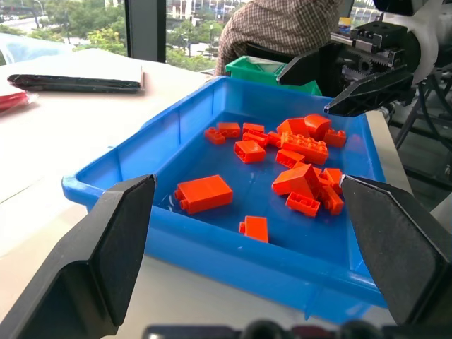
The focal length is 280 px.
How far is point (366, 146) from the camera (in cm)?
26.0
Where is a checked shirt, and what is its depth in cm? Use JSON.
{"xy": [282, 25], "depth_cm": 80.8}
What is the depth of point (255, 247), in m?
0.153
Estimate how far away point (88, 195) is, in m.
0.171
